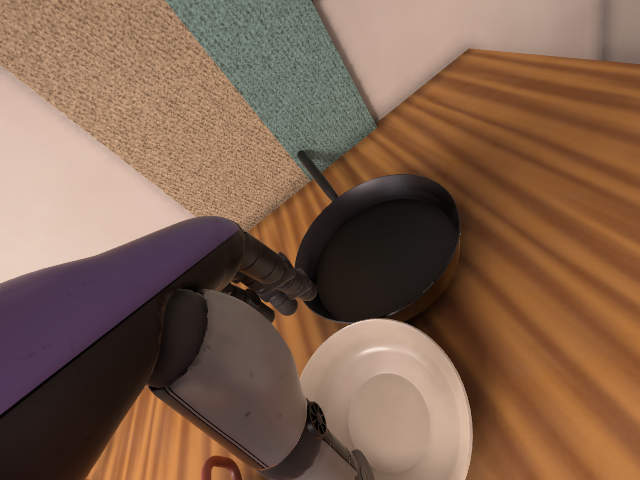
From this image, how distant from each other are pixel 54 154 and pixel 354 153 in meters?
0.59

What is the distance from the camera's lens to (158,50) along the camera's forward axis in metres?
0.51

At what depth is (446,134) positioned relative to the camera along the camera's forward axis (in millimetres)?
555

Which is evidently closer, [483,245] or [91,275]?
[91,275]

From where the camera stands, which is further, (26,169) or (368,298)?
(26,169)

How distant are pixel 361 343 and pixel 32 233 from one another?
712 millimetres

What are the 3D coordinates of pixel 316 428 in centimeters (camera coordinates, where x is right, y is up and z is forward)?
(-0.2, -9.3, 14.8)

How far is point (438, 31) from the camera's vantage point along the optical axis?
0.65 m

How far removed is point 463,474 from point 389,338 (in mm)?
143

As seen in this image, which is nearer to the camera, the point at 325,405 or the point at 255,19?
the point at 325,405

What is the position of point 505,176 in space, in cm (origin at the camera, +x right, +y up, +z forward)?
(26.8, 9.2, 43.2)

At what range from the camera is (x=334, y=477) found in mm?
155

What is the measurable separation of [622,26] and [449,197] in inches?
31.24

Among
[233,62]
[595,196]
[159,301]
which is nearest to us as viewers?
[159,301]

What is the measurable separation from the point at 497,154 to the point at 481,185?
6.4cm

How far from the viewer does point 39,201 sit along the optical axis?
595 millimetres

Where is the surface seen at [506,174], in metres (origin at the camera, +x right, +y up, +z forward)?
(0.270, 0.095, 0.433)

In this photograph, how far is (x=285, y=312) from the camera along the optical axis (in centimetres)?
34.3

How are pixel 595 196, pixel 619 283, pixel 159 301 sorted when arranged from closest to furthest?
pixel 159 301 < pixel 619 283 < pixel 595 196

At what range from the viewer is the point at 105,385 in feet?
0.27

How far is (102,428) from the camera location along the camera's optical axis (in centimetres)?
8.1

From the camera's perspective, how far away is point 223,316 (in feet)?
0.40

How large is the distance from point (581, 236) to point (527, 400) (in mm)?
189
